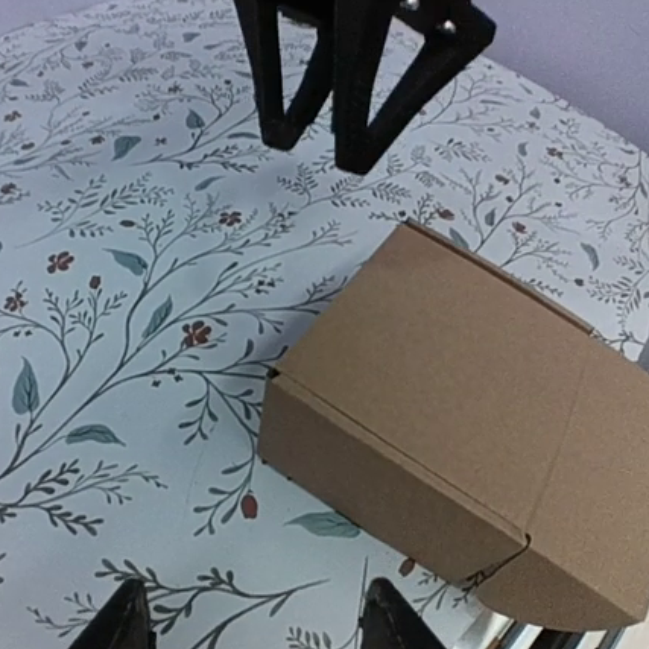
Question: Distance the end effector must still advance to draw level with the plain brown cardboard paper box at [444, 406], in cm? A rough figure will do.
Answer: Roughly 8cm.

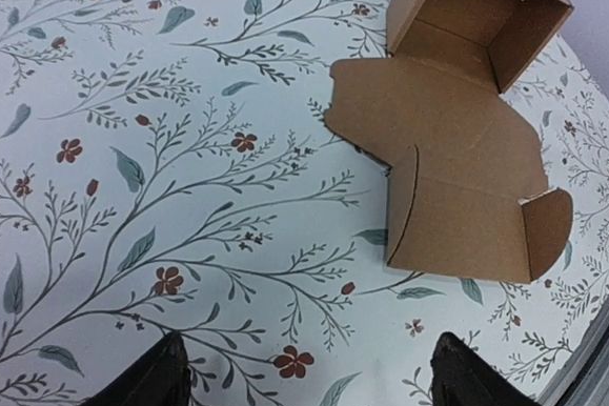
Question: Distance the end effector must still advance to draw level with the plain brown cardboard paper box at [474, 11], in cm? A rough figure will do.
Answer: Roughly 24cm.

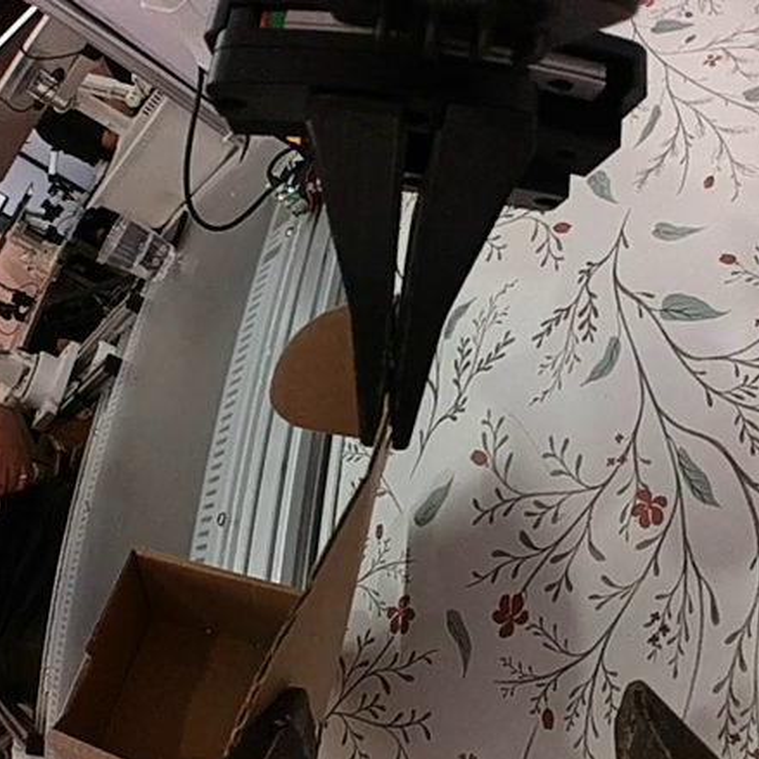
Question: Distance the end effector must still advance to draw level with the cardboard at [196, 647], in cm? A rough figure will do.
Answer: Roughly 13cm.

